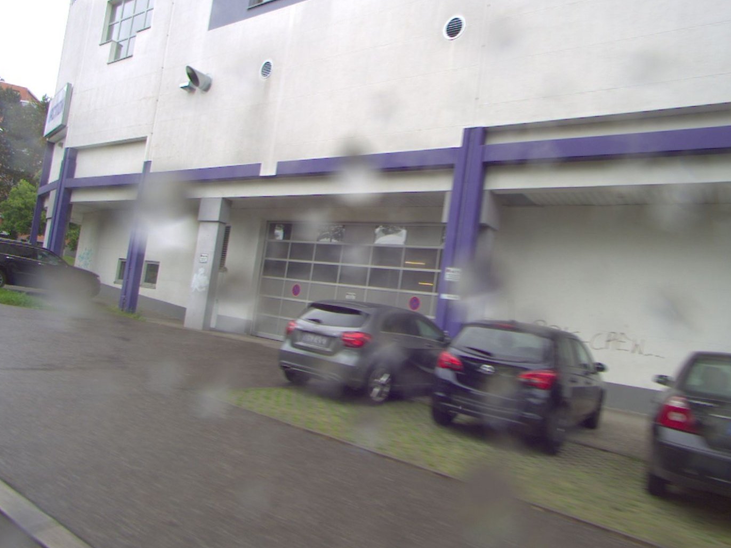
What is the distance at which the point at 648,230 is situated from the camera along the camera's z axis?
1168cm

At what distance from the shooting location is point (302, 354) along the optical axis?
7768 millimetres

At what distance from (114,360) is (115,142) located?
54.5ft

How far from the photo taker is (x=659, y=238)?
11.5m

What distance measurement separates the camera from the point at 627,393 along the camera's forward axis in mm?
11377

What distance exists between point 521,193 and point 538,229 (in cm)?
158

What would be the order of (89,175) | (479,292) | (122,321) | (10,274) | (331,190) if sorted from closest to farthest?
(479,292)
(331,190)
(122,321)
(10,274)
(89,175)

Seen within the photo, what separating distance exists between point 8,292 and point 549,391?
59.5 ft

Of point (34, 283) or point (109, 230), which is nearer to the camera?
point (34, 283)

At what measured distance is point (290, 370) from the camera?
7.84 meters

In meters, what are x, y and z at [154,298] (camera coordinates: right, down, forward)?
(-9.05, 1.03, 23.26)

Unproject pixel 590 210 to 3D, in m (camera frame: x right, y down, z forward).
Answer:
(5.49, -1.49, 12.56)

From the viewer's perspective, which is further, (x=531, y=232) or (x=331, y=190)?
(x=331, y=190)

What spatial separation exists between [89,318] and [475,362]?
13.6m

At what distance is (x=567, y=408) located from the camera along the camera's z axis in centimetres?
625

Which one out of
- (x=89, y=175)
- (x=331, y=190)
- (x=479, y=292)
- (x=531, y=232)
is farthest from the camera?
(x=89, y=175)

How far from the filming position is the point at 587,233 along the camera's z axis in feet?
41.0

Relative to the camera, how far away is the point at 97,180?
23053 mm

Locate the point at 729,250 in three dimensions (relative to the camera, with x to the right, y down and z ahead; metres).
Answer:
(7.68, -0.48, 10.65)

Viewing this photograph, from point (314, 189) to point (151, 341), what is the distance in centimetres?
622

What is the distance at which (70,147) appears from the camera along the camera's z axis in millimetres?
25151

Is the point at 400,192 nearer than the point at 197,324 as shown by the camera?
Yes

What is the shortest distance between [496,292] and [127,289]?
46.7 feet
